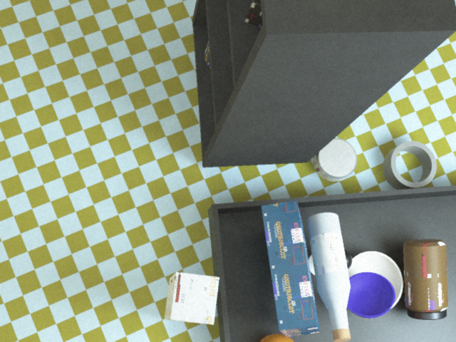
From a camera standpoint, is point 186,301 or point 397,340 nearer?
point 186,301

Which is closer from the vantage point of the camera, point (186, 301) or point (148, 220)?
point (186, 301)

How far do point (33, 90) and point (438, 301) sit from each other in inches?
34.69

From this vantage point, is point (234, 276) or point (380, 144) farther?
point (380, 144)

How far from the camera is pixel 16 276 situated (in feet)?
4.329

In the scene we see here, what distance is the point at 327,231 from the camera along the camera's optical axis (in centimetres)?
130.1

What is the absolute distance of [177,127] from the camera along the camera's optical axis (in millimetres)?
1419

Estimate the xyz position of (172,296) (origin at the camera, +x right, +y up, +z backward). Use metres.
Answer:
(-0.094, -0.210, -1.185)

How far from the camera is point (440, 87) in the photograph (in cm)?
151.6

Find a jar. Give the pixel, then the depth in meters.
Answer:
[425, 278], 1.331 meters

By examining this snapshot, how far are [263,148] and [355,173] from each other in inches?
10.36

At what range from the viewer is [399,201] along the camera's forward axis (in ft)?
4.751

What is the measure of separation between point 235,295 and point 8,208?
1.524ft

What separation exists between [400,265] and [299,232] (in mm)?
328

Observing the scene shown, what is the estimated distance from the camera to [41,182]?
4.465 feet

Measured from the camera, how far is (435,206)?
145.6 cm

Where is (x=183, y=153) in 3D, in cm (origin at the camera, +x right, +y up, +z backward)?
(-8.9, 3.5, -141.0)

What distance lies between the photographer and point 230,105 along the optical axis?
1.018m
